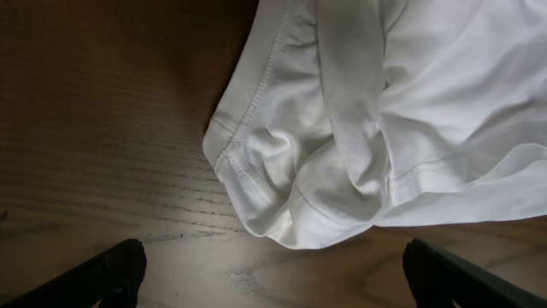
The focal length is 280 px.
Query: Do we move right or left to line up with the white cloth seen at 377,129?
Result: right
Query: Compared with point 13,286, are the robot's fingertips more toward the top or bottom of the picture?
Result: top
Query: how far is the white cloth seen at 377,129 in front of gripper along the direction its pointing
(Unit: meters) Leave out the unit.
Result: 0.100
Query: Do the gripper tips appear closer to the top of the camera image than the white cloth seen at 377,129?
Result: no
